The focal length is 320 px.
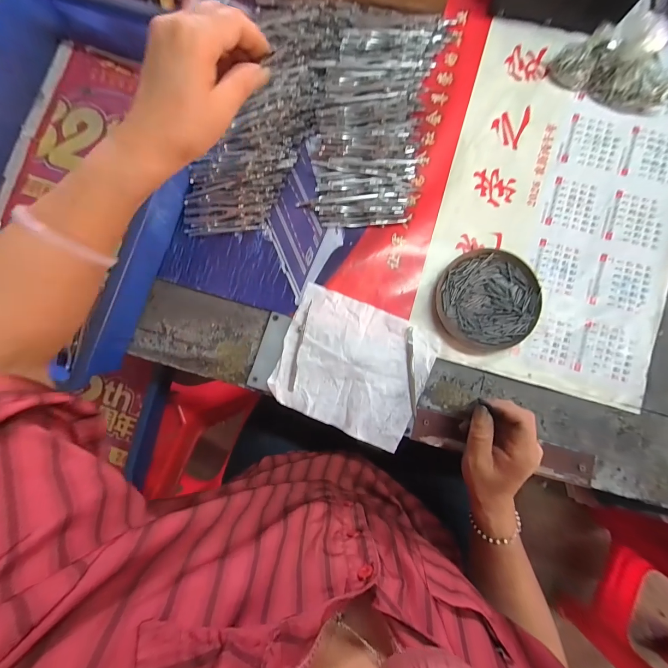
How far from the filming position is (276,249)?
1.341 feet

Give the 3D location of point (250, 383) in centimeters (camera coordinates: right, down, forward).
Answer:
(-10.3, 6.0, 39.1)

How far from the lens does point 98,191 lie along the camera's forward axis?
21.7 centimetres

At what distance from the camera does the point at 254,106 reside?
39.3 cm

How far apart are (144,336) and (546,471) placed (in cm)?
50.9

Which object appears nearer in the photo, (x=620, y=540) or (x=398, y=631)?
(x=398, y=631)

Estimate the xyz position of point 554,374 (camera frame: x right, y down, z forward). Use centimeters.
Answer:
(25.7, 4.7, 37.2)

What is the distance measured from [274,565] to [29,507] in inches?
6.29

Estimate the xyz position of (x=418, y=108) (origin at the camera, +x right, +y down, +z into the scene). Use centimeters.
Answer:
(10.6, -28.4, 40.1)

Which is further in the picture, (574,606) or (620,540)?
(574,606)

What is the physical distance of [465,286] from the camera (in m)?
0.379

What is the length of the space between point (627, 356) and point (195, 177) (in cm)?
56.0

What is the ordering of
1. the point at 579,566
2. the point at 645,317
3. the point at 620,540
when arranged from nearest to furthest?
the point at 645,317, the point at 620,540, the point at 579,566

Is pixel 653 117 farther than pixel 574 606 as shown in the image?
No

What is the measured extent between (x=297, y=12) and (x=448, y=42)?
0.199 meters

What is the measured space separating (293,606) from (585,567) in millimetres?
1140

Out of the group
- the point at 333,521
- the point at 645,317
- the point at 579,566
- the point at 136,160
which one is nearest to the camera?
the point at 136,160

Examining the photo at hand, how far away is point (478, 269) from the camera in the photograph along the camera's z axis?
0.380 meters

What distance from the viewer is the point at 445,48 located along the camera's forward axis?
1.362ft

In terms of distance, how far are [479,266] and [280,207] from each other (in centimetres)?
25.8

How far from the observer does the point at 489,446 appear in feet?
1.013

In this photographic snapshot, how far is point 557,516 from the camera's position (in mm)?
1001

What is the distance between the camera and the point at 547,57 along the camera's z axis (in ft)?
1.334
